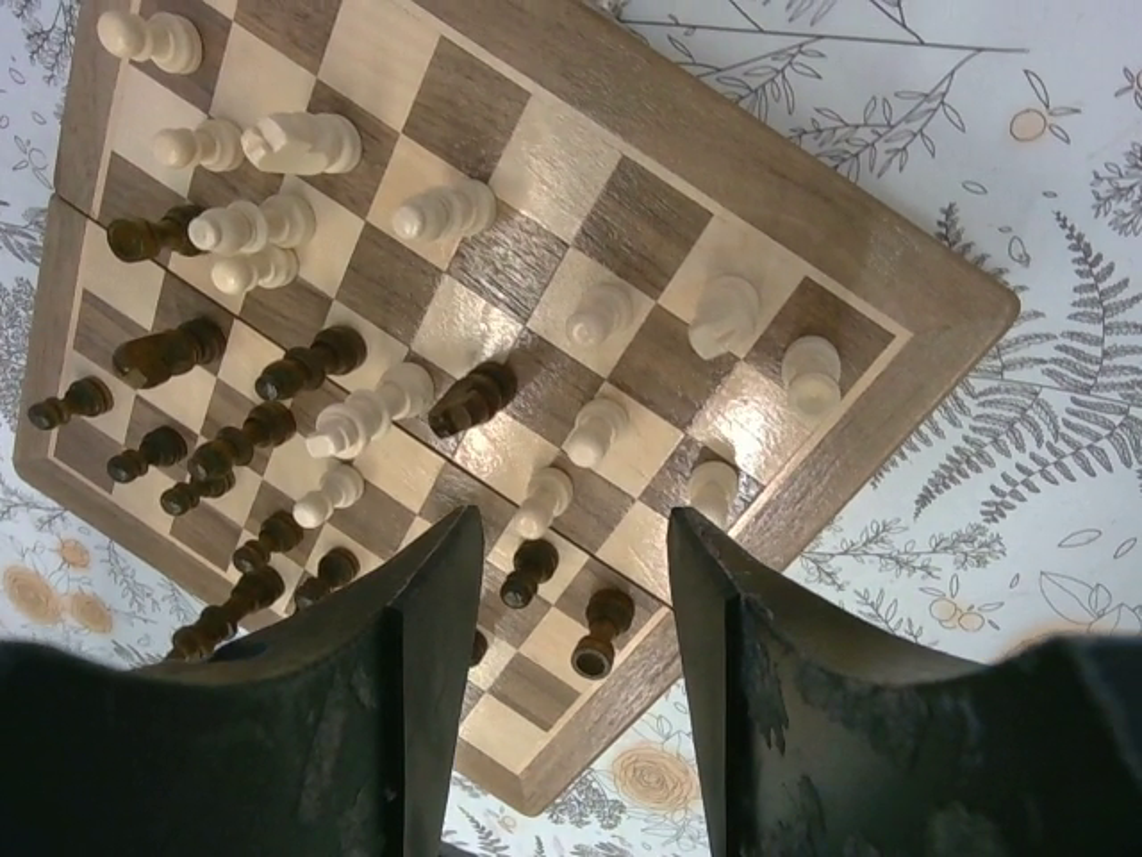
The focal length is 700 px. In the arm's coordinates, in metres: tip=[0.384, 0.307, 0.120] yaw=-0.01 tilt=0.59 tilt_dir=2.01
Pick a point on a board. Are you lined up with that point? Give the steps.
Board: pixel (593, 138)
Spot straight below the gripper: (644, 411)
Offset right in the image: about -0.015 m
Offset up in the image: about 0.081 m
Image right, in the arm's axes = (cos(yaw), sin(yaw)) = (cos(-0.01), sin(-0.01)) = (1.000, -0.010)
Image up, in the arm's axes = (-sin(yaw), cos(yaw)) = (0.010, 1.000)
Move = offset right * image right + offset up * image up = -0.015 * (1.000, -0.010) + 0.081 * (0.010, 1.000) = (-0.014, 0.081) m
Target = tip + move = (0.384, 0.307) + (-0.014, 0.081) = (0.370, 0.388) m
Distance to move = sqrt((-0.014)^2 + 0.081^2) = 0.082 m
Lined up (within 0.02 m)? 0.082 >= 0.02, so no
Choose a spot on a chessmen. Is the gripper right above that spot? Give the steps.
Chessmen: pixel (90, 397)
Spot straight below the gripper: (644, 411)
Offset right in the image: about -0.220 m
Offset up in the image: about -0.009 m
Image right, in the arm's axes = (cos(yaw), sin(yaw)) = (cos(-0.01), sin(-0.01)) = (1.000, -0.010)
Image up, in the arm's axes = (-sin(yaw), cos(yaw)) = (0.010, 1.000)
Move = offset right * image right + offset up * image up = -0.220 * (1.000, -0.010) + (-0.009) * (0.010, 1.000) = (-0.220, -0.007) m
Target = tip + move = (0.384, 0.307) + (-0.220, -0.007) = (0.164, 0.300) m
Distance to move = sqrt((-0.220)^2 + (-0.007)^2) = 0.220 m
Lined up (within 0.02 m)? 0.220 >= 0.02, so no
